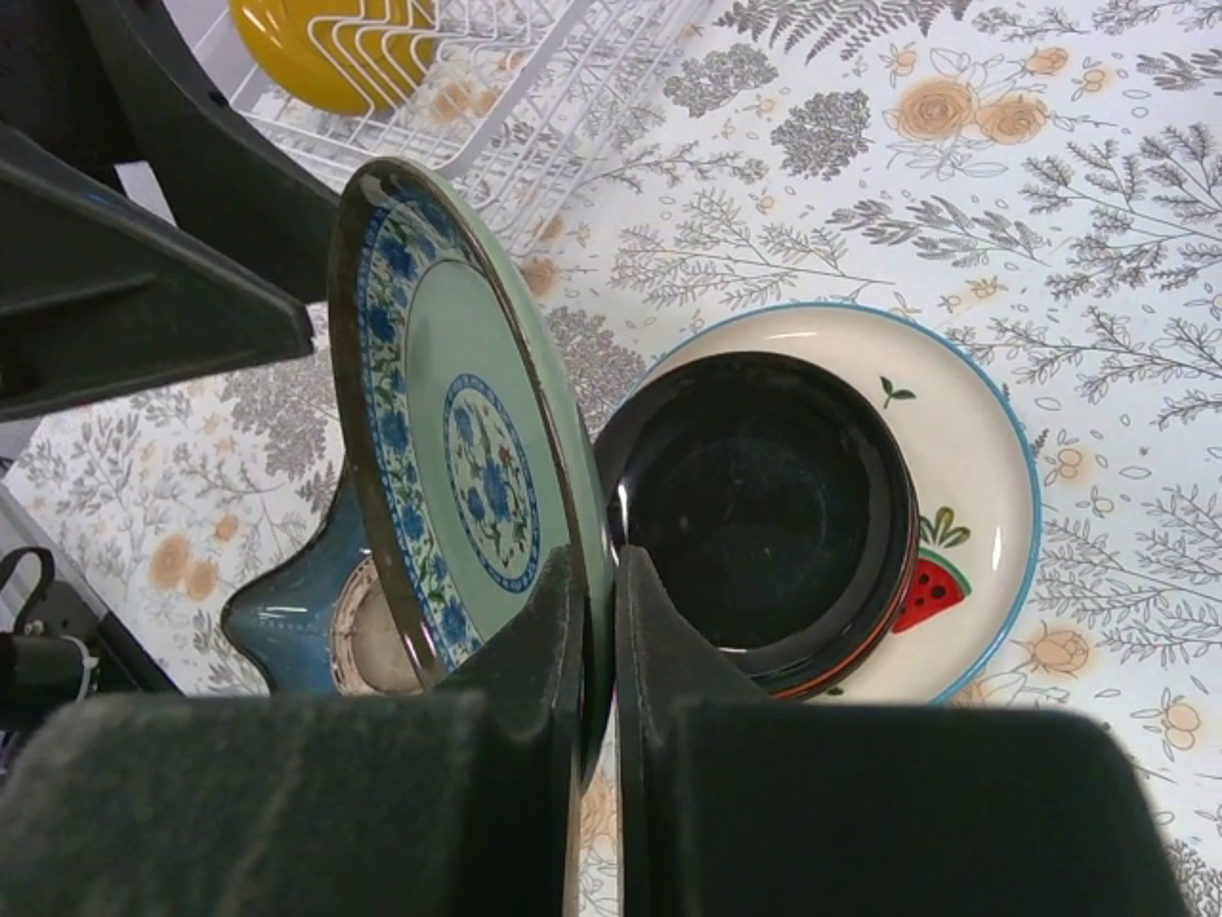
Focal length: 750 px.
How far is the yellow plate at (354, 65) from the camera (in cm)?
56.0
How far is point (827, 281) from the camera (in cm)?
39.9
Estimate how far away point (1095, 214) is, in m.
0.354
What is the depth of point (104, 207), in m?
0.159
